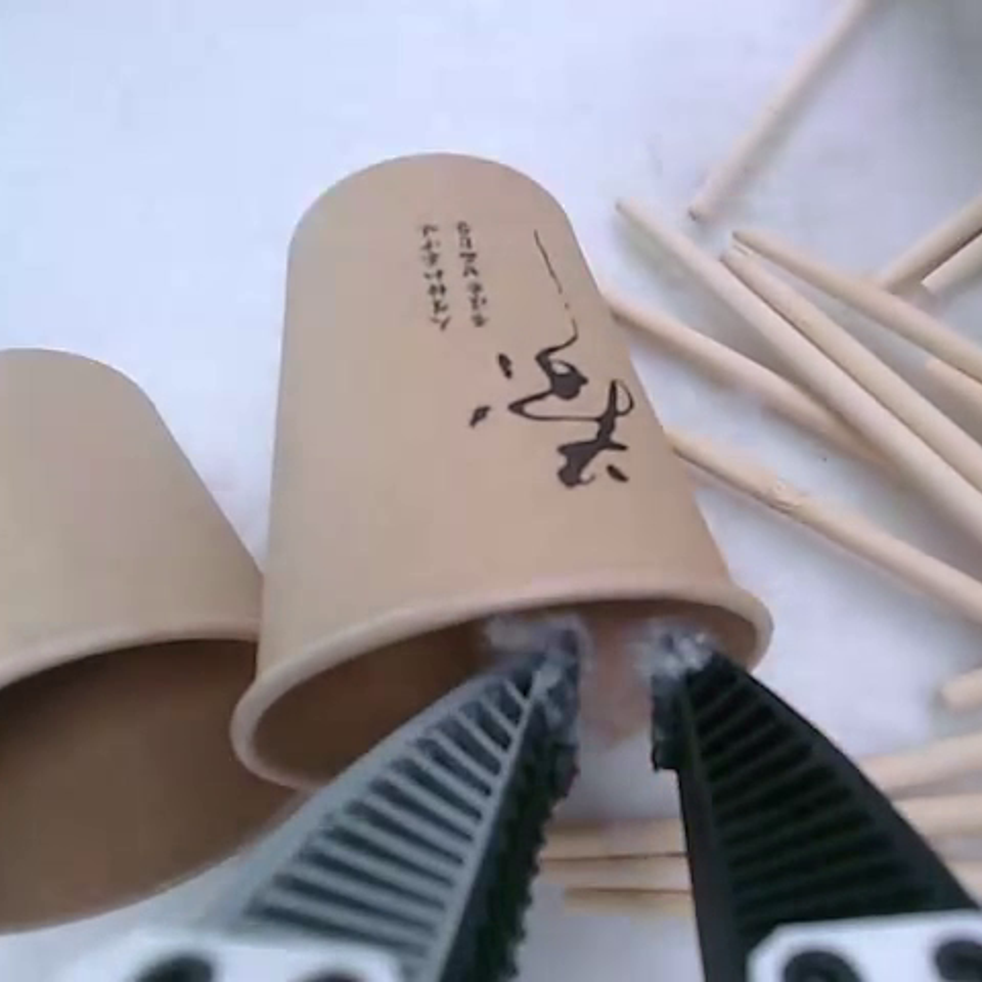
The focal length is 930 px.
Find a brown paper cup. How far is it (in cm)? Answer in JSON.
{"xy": [113, 573], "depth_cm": 12.7}
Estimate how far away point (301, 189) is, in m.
0.193
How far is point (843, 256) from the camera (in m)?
0.157
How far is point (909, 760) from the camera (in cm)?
13.6
